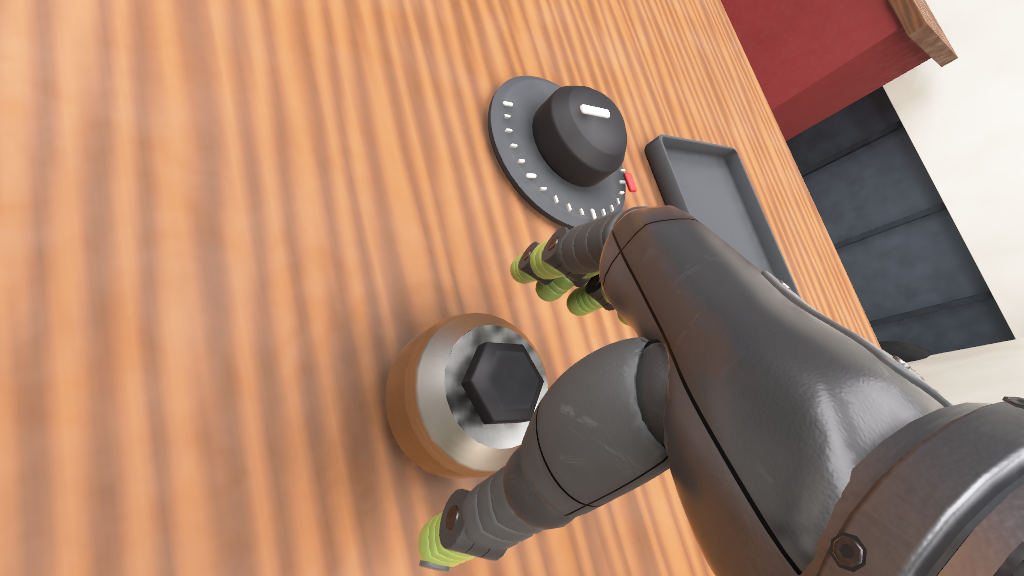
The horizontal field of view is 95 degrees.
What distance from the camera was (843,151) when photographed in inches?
103.49

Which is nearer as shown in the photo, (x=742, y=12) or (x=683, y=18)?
(x=683, y=18)

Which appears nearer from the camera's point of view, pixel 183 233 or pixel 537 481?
pixel 537 481

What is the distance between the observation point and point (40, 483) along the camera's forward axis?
0.14 meters

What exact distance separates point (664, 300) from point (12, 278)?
207 mm

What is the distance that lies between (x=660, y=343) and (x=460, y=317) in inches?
4.49

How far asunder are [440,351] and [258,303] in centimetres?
8.1

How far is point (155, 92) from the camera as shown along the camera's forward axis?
20.3 centimetres

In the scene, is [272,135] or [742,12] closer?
[272,135]

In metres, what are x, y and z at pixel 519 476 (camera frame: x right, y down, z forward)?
(0.002, 0.047, 0.119)

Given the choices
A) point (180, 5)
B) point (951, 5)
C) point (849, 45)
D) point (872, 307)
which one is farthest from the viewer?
point (872, 307)

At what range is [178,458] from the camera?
6.51 inches

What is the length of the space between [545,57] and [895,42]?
89.60 inches

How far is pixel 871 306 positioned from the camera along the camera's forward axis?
2629 millimetres

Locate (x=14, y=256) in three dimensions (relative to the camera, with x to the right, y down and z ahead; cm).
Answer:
(-16.8, -1.1, 15.9)

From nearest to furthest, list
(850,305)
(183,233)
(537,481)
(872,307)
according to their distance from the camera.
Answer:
(537,481) → (183,233) → (850,305) → (872,307)

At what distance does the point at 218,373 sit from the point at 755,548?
0.19m

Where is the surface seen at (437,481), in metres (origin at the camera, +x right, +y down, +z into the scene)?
(-0.034, 0.088, 0.215)

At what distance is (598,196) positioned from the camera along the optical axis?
0.34m

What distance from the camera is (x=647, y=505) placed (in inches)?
11.08

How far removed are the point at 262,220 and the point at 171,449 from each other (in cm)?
9.8

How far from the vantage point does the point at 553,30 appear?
0.41m

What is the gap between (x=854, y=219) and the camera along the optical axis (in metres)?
2.65
